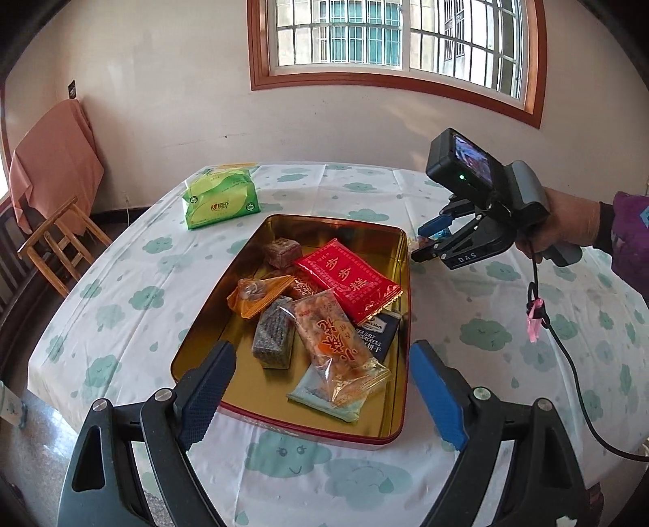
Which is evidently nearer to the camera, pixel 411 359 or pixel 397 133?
pixel 411 359

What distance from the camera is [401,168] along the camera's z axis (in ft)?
3.828

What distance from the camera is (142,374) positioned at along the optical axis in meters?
0.200

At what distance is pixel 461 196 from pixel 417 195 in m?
0.309

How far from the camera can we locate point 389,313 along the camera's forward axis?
23.7cm

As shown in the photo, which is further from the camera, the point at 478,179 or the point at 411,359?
the point at 478,179

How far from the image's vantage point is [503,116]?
2.722 feet

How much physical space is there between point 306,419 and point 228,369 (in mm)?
118

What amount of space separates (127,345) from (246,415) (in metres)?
0.201

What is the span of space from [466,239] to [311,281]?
6.61 inches

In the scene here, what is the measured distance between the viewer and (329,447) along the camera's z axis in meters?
0.163

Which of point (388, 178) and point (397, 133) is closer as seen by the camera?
point (388, 178)

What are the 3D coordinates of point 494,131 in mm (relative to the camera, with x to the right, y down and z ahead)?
(882, -742, 905)

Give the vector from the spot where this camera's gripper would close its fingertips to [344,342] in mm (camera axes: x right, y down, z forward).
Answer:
(17, 18, 60)

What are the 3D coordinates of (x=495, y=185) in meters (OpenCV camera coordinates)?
(0.150, -0.079, 0.169)

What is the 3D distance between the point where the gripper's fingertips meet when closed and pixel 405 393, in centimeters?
7.2

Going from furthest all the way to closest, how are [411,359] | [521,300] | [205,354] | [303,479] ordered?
[521,300], [205,354], [303,479], [411,359]

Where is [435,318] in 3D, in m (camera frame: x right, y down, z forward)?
(0.124, 0.047, 0.253)

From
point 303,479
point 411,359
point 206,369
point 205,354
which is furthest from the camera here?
point 205,354

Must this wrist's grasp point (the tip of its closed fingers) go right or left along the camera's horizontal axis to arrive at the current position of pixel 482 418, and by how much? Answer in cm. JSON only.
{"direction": "right", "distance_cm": 4.9}

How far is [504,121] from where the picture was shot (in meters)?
0.844

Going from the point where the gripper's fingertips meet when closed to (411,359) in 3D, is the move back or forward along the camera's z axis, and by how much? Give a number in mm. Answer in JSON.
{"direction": "back", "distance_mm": 24}

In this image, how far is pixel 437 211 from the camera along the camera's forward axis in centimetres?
42.4

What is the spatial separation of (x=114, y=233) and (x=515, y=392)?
2548 millimetres

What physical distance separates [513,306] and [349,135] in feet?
3.706

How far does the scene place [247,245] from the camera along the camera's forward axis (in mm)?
268

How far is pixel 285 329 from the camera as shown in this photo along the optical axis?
0.672ft
